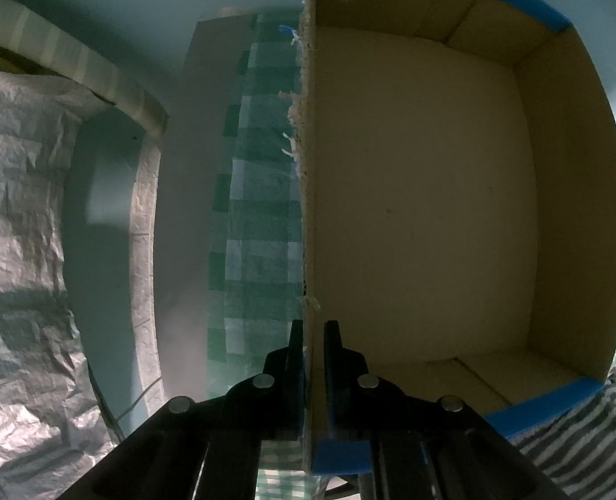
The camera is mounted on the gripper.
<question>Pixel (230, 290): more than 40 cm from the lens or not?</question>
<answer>no</answer>
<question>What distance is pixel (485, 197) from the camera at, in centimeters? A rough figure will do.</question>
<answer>Depth: 18 cm.</answer>
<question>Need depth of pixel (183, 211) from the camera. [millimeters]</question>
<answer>Approximately 194 mm.</answer>
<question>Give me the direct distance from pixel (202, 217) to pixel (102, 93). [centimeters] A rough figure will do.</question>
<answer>Estimated: 21 cm.</answer>
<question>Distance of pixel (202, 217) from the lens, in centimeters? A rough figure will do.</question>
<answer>About 19 cm.</answer>
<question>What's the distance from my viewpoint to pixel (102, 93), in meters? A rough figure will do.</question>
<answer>Roughly 0.20 m.</answer>
